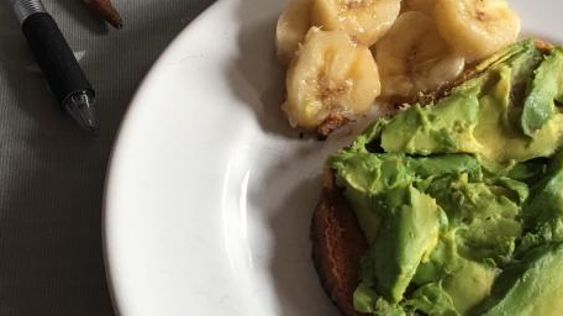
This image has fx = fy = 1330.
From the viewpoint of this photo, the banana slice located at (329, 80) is 43.7 centimeters away.
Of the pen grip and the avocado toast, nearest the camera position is the avocado toast.
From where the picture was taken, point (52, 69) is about 45.4 centimeters away.
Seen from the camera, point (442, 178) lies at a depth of 40.7 centimeters.
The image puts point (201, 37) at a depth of 45.2 centimeters.
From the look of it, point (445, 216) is 39.7 centimeters from the camera.
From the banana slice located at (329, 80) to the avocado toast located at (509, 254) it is 8.6 centimeters.
